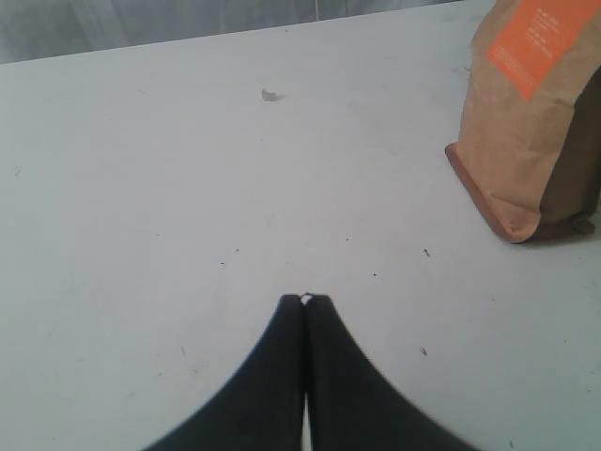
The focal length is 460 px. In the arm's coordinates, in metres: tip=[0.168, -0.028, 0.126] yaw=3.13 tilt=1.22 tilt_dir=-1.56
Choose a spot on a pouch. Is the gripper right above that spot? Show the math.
Pouch: at (531, 112)
Going straight down, the gripper lands: below the picture
Error right in the picture ≈ 0.131 m
Error up in the picture ≈ 0.173 m
Picture right, in the arm's axes = (cos(yaw), sin(yaw)) = (cos(3.13), sin(3.13)) = (-1.000, 0.012)
Picture up, in the arm's axes = (-sin(yaw), cos(yaw)) = (-0.012, -1.000)
Move = error right × picture right + error up × picture up = 0.131 × (-1.000, 0.012) + 0.173 × (-0.012, -1.000) = (-0.133, -0.171) m
New position = tip + move = (0.168, -0.028) + (-0.133, -0.171) = (0.035, -0.199) m
Length of the move = √((-0.133)² + (-0.171)²) = 0.217 m
Lined up (within 0.02 m)? 0.217 ≥ 0.02, so no
